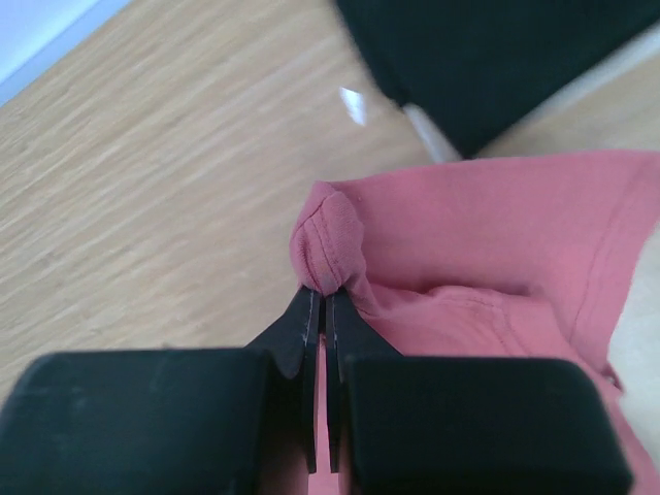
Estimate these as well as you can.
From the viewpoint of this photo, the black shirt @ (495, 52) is 0.223 metres away.
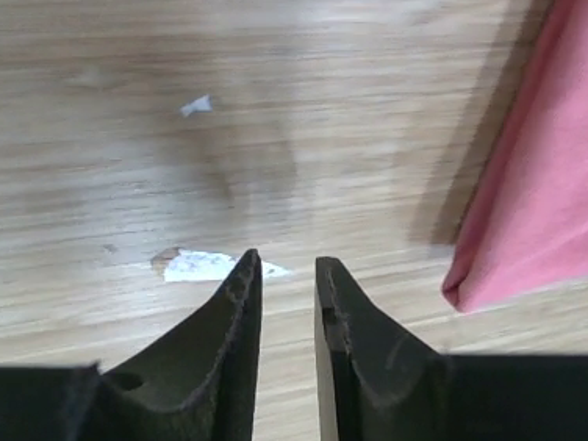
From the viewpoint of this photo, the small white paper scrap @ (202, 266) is 0.162 metres away.
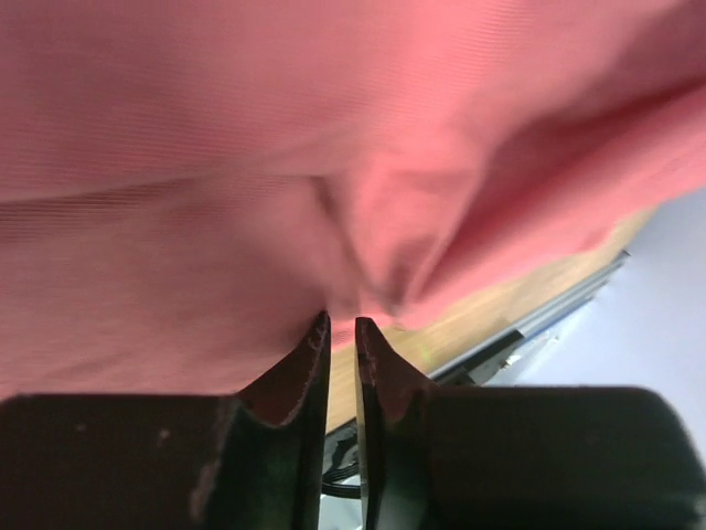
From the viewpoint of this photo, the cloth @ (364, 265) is 0.125 metres away.
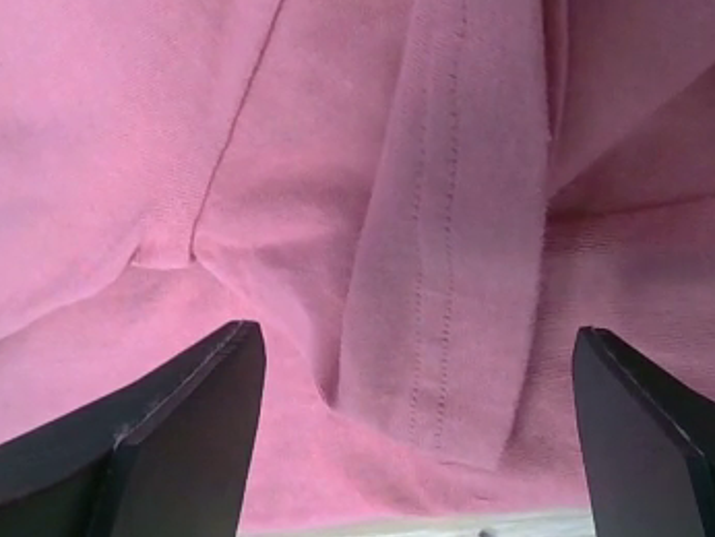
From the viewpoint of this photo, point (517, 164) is 0.142 metres away.
